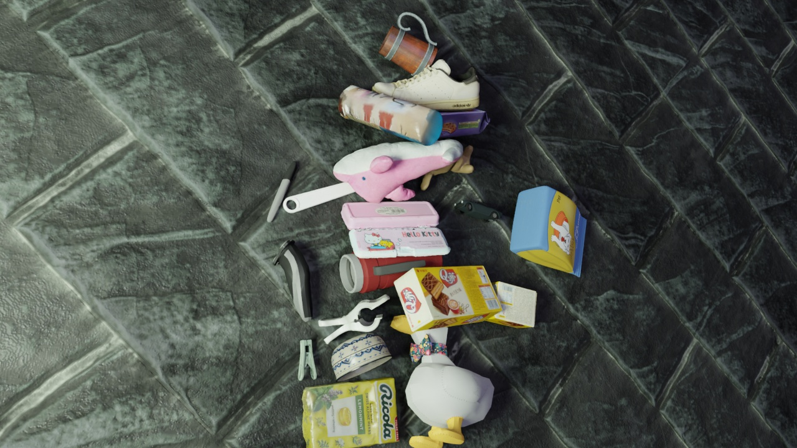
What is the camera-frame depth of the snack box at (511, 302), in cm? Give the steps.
Edges: (490, 316), (533, 326)
Physical size across the view ≈ 10.0 cm
Apparent size = sqrt((533 - 490)^2 + (326 - 316)^2) = 44 px
Focal length ≈ 570 px
Distance from the camera = focal length * physical size / apparent size = 570 * 10.0 / 44 = 129.5 cm
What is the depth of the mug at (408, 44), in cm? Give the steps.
Edges: (388, 30), (434, 60)
Physical size across the view ≈ 12.3 cm
Apparent size = sqrt((434 - 388)^2 + (60 - 30)^2) = 55 px
Distance from the camera = focal length * physical size / apparent size = 570 * 12.3 / 55 = 127.5 cm
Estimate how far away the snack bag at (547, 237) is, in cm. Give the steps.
Edges: (549, 186), (549, 267)
Physical size across the view ≈ 19.2 cm
Apparent size = 267 - 186 = 81 px
Distance from the camera = focal length * physical size / apparent size = 570 * 19.2 / 81 = 135.1 cm
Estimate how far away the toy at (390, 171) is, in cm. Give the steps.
Edges: (332, 168), (455, 161)
Physical size across the view ≈ 24.9 cm
Apparent size = sqrt((455 - 332)^2 + (168 - 161)^2) = 123 px
Distance from the camera = focal length * physical size / apparent size = 570 * 24.9 / 123 = 115.4 cm
